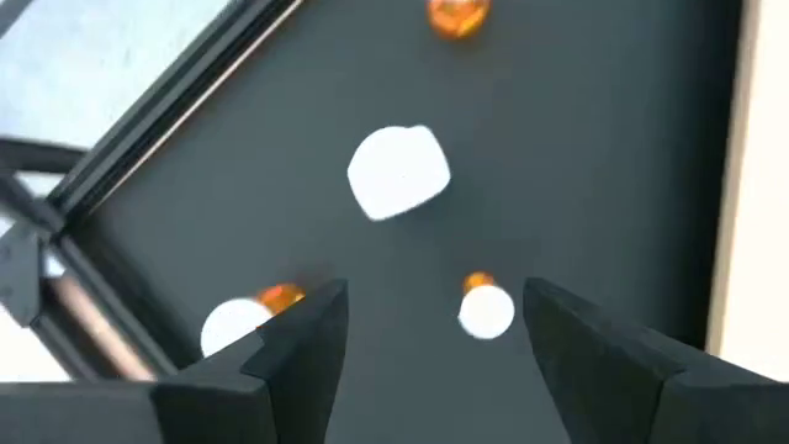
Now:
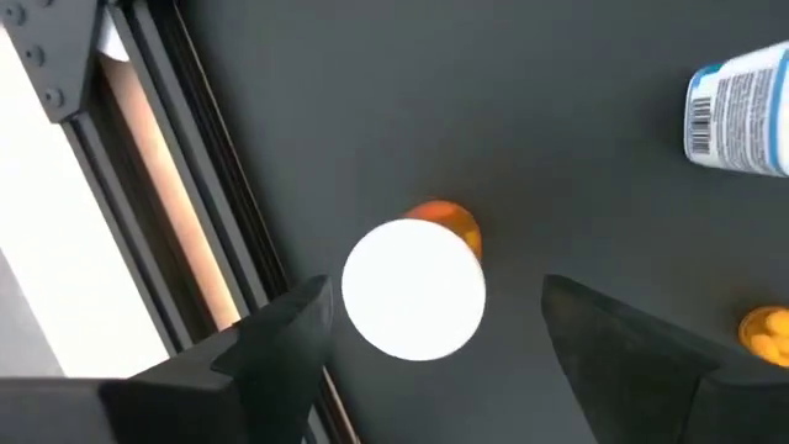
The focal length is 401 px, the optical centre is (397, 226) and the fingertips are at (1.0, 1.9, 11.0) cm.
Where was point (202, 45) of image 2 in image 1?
[110, 245]
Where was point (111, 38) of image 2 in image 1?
[50, 265]
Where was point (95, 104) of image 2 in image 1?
[49, 307]
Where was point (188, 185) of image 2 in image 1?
[119, 334]
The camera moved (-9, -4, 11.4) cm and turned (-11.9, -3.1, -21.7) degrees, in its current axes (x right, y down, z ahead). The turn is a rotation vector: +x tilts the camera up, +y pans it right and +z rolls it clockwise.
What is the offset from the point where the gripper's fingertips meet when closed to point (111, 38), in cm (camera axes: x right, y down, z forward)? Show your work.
Match in image 1: (50, 265)
Lens distortion: small
Without the rotation = (50, 265) rotated by (11.9, 3.1, 21.7) degrees = (100, 57)
Disparity in y = 57 − 38 = 19 px
Pixels from centre = 57 − 226 = -169 px
Depth = (focal length × move down − pixels from centre × move ahead) ÷ disparity = (401 × (-4) − (-169) × 11.4) ÷ 19 = (-1604 − (-1926.6)) ÷ 19 = 322.6 ÷ 19 = 17.0 cm
Right of the camera ≈ -12.3 cm
Down from the camera ≈ -8.1 cm
Offset = (right, down, depth) − fingertips = (-12.3, -8.1, 17.0) − (1.0, 1.9, 11.0) = (-13.3, -10.0, 6.0) cm
Would the fingertips close on that exact spot? no
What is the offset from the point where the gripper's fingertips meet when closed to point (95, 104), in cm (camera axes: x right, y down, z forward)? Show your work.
Match in image 1: (49, 307)
Lens distortion: small
Without the rotation = (49, 307) rotated by (11.9, 3.1, 21.7) degrees = (91, 97)
Disparity in y = 97 − 104 = -7 px, too small to triangulate
Estimated depth ≈ 19.1 cm
Right of the camera ≈ -14.6 cm
Down from the camera ≈ -5.9 cm
Offset = (right, down, depth) − fingertips = (-14.6, -5.9, 19.1) − (1.0, 1.9, 11.0) = (-15.6, -7.8, 8.1) cm
Would the fingertips close on that exact spot? no
